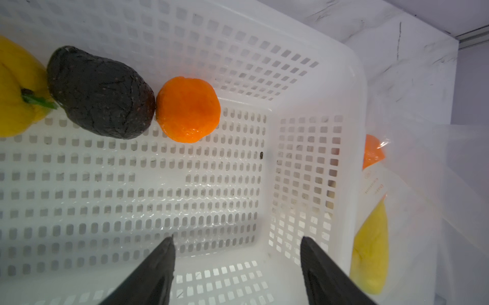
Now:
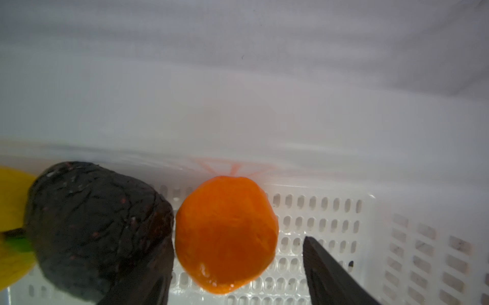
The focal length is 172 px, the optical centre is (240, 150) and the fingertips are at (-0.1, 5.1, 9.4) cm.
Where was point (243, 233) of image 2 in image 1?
[203, 99]
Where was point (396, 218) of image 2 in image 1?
[282, 121]
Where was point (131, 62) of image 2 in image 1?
out of view
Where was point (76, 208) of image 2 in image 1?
[98, 66]
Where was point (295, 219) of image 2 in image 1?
[230, 124]
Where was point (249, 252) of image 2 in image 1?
[206, 110]
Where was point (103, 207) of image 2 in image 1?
[118, 68]
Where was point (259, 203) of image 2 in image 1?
[209, 89]
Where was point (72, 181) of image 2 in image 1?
[85, 54]
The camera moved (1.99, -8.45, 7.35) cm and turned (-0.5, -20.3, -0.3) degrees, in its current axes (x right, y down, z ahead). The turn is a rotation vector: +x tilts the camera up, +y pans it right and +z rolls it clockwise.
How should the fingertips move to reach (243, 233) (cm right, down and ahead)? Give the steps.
Same point in image 1: (203, 99)
Lens distortion: small, but non-square pixels can throw off triangulation
Depth ~ 8.8 cm
Right of the camera ~ 0.2 cm
Down from the camera ~ 4.0 cm
From the fingertips = (right, down, depth) - fingertips = (0.2, 4.0, 8.8) - (-0.1, 5.1, 9.4) = (0.3, -1.1, -0.6) cm
Is that point where the fingertips would close? maybe
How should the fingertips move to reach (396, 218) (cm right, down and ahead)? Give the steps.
Same point in image 1: (282, 121)
Lens distortion: small
Corrected for the turn = (282, 121) rotated by (0.5, 20.3, 0.3) degrees = (356, 115)
Disparity in y = 115 - 218 = -103 px
Pixels from centre = 115 - 150 = -35 px
Depth = (focal length * move down - pixels from centre * move ahead) / disparity = (172 * (-8.45) - (-35) * 7.35) / (-103) = (-1453.4 - (-257.25)) / (-103) = -1196.15 / (-103) = 11.6 cm
Right of the camera ~ 10.6 cm
Down from the camera ~ 4.3 cm
From the fingertips = (right, down, depth) - fingertips = (10.6, 4.3, 11.6) - (-0.1, 5.1, 9.4) = (10.7, -0.8, 2.2) cm
Is that point where the fingertips would close? no
